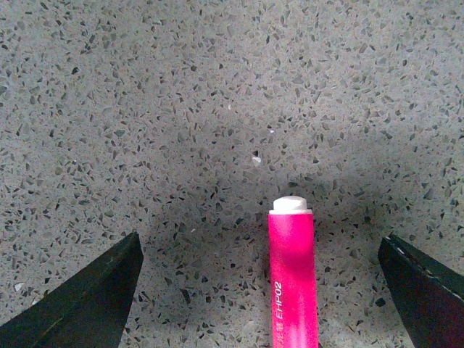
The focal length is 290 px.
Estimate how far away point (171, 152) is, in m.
0.109
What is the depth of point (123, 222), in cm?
10.6
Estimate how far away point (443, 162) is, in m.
0.107
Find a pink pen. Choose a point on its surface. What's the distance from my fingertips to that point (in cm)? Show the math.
Where the fingertips would meet: at (255, 242), depth ~ 10.0 cm
Pink pen: at (291, 217), depth ~ 9.4 cm
Ahead = object depth - fingertip depth = 9.4 - 10.0 = -0.6 cm
Right of the fingertips ~ 1.1 cm
Down from the fingertips ~ -0.9 cm
Straight-line distance = sqrt(ahead**2 + right**2 + down**2) = sqrt((-0.6)**2 + 1.1**2 + (-0.9)**2) = 1.5 cm
